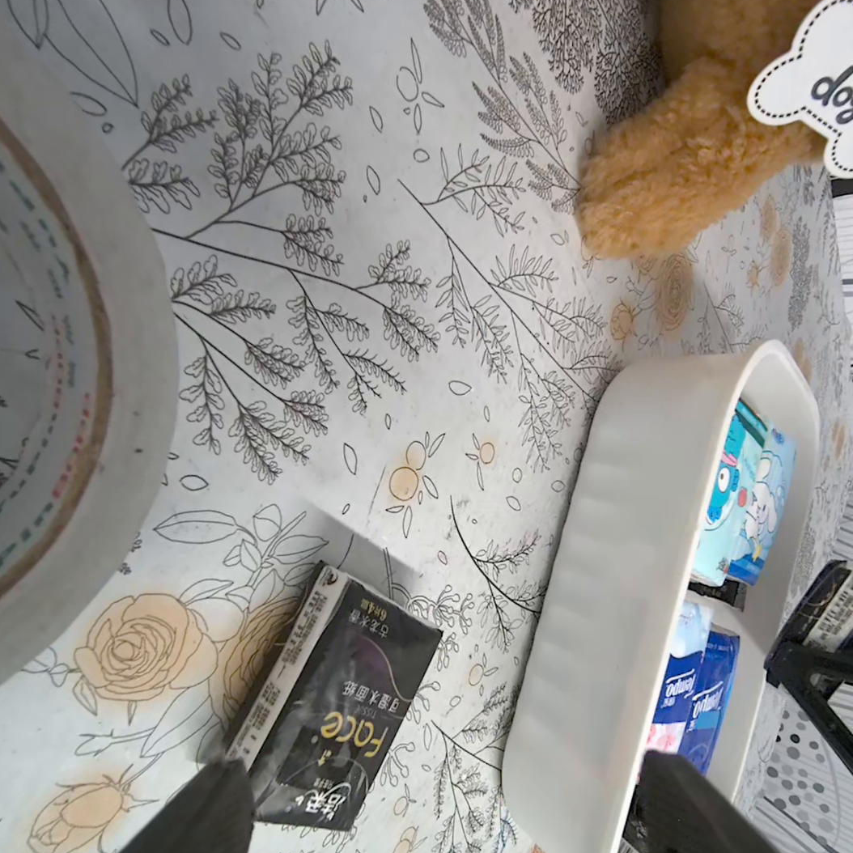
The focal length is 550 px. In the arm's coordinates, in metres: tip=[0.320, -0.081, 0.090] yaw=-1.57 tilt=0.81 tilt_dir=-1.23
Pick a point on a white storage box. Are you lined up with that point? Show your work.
White storage box: at (665, 411)
Where the gripper would land if lowered straight down: (229, 616)
Gap right in the image ~ 0.171 m
Gap up in the image ~ 0.042 m
Image right, in the arm's axes = (cos(yaw), sin(yaw)) = (cos(-1.57), sin(-1.57)) = (0.001, -1.000)
Image up, in the arm's axes = (-sin(yaw), cos(yaw)) = (1.000, 0.001)
Move = gap right * image right + gap up * image up = 0.171 * (0.001, -1.000) + 0.042 * (1.000, 0.001) = (0.042, -0.171) m
New position = tip + move = (0.320, -0.081) + (0.042, -0.171) = (0.362, -0.252) m
Distance to move = sqrt(0.042**2 + (-0.171)**2) = 0.176 m
Lined up (within 0.02 m)? 0.176 >= 0.02, so no
